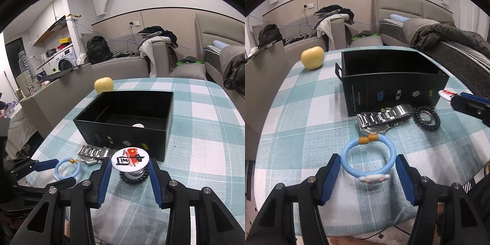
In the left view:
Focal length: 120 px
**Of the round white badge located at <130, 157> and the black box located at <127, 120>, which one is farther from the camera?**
The black box

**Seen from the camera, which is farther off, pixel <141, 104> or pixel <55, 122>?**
Pixel <55, 122>

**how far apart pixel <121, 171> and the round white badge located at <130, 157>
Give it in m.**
Roughly 0.020 metres

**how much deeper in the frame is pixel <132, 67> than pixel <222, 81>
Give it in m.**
Roughly 0.611 metres

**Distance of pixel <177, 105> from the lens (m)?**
Roughly 0.299 metres

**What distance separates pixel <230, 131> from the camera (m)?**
Roughly 0.179 metres

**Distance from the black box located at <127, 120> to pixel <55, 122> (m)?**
Roughly 0.333 metres

